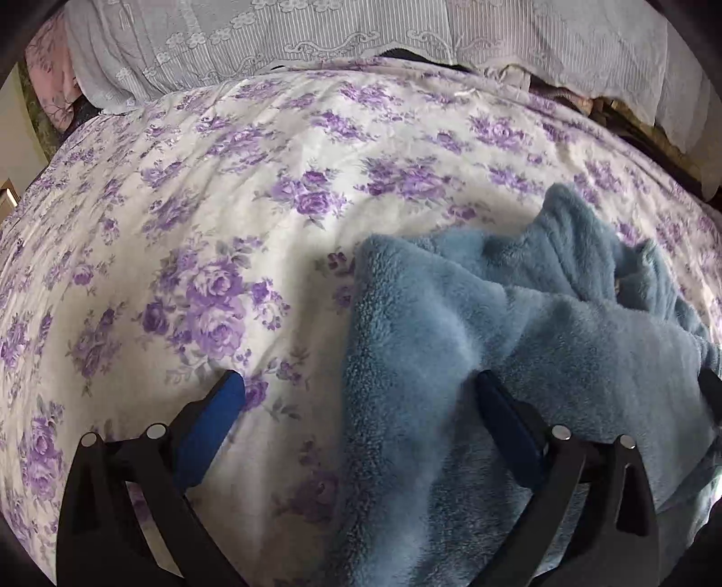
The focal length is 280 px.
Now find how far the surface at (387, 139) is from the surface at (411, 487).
0.254 metres.
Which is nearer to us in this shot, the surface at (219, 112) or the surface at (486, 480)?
The surface at (486, 480).
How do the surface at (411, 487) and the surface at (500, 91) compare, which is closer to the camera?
The surface at (411, 487).
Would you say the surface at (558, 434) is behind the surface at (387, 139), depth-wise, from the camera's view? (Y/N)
N.
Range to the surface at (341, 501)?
0.072 metres.
